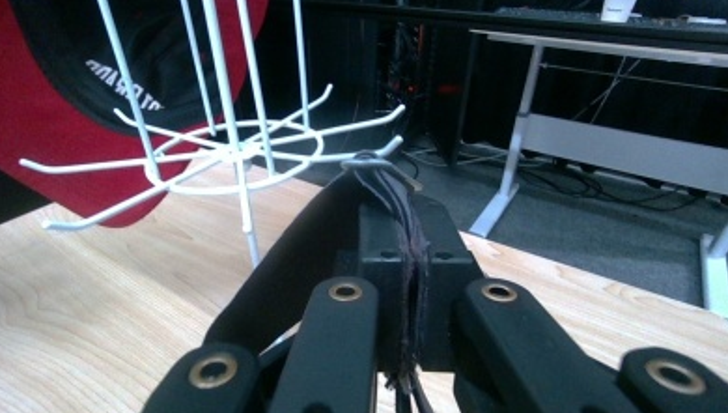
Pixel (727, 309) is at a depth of 121.3 centimeters.
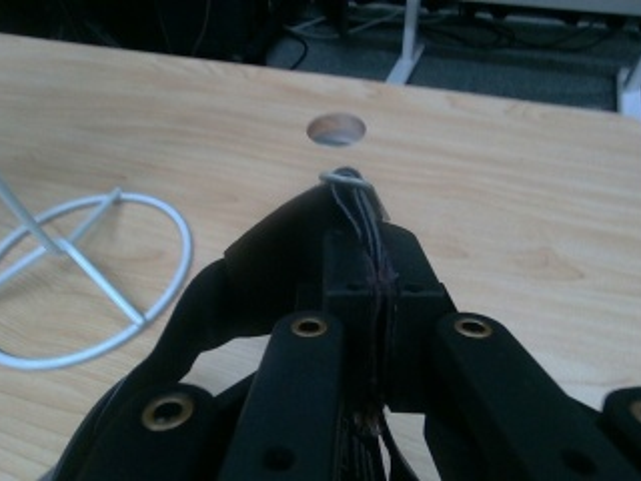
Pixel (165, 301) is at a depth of 25.4 centimeters.
